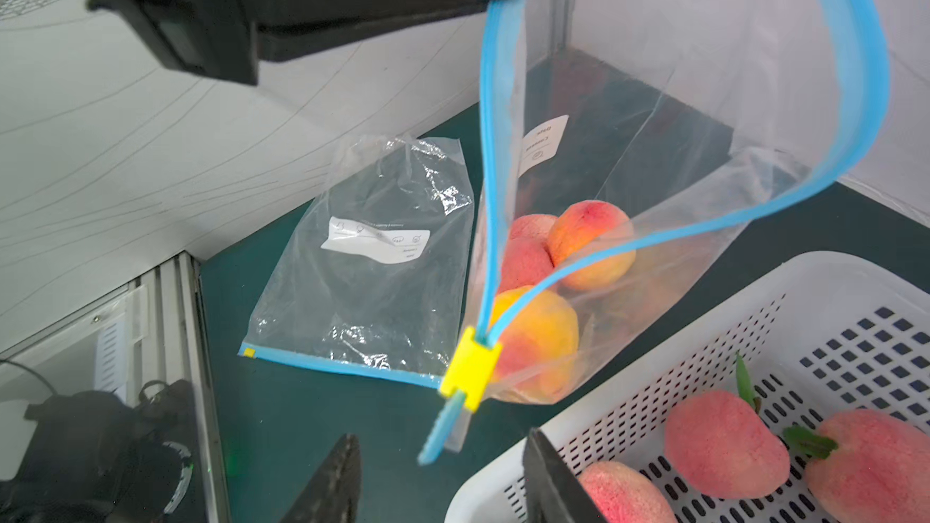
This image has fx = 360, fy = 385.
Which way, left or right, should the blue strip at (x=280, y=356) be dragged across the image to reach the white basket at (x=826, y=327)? Right.
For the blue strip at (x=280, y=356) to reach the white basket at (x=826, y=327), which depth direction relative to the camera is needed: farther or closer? Closer.
